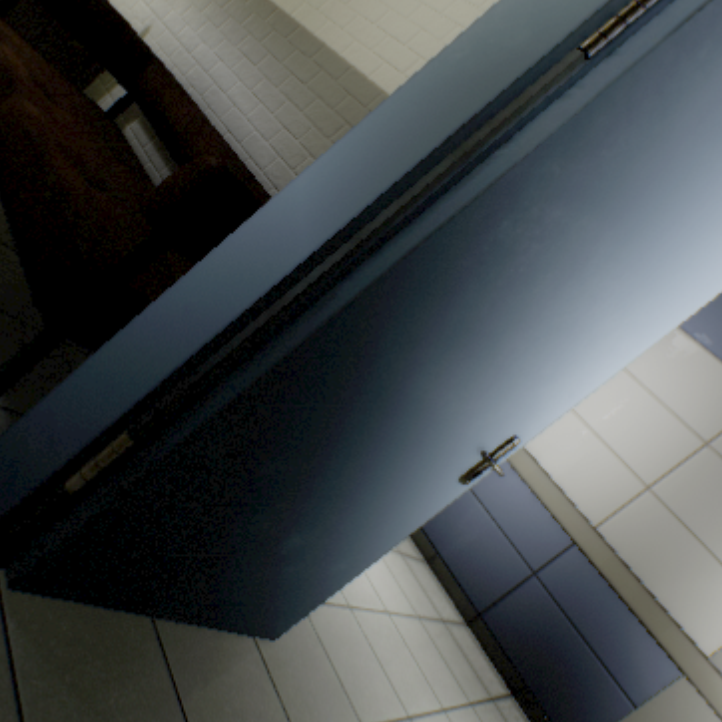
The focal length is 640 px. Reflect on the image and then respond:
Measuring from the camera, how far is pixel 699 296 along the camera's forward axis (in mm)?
2012

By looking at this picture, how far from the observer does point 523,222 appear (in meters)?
1.37

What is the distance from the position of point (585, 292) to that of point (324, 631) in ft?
5.83

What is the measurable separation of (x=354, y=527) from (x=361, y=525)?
0.03 metres

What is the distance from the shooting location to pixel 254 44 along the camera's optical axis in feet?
10.0

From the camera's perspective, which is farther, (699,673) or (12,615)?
(699,673)

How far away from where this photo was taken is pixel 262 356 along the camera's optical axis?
1.32m

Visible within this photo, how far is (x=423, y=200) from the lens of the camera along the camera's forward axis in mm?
1269

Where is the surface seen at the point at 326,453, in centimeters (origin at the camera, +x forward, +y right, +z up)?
(160, -9, -22)

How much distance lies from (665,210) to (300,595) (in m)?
1.52

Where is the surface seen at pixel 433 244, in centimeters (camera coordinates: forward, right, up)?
(128, 14, 24)

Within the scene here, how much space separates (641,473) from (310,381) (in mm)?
4088

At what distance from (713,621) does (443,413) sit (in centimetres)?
360

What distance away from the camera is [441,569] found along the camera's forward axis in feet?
16.7

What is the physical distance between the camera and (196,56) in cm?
323

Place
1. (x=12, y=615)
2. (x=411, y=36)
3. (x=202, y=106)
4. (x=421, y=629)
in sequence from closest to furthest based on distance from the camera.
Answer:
(x=12, y=615) → (x=411, y=36) → (x=202, y=106) → (x=421, y=629)

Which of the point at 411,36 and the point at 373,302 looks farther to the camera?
the point at 411,36

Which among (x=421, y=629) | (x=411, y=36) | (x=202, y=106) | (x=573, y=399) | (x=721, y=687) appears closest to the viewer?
(x=573, y=399)

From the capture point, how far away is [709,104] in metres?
1.41

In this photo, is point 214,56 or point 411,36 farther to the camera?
point 214,56

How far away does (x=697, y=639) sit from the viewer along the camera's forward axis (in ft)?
14.4

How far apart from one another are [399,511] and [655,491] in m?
3.36

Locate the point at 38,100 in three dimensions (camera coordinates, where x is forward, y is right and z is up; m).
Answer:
(2.15, -1.18, 0.96)
